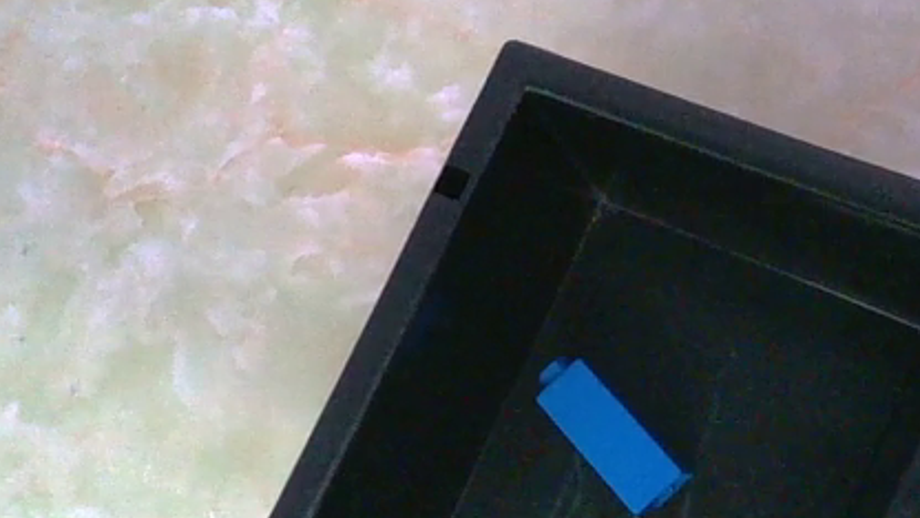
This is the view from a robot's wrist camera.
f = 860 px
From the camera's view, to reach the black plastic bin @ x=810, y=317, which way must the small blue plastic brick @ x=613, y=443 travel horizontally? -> right
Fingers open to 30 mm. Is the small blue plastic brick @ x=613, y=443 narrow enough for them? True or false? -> true
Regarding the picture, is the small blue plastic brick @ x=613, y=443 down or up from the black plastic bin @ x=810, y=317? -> down
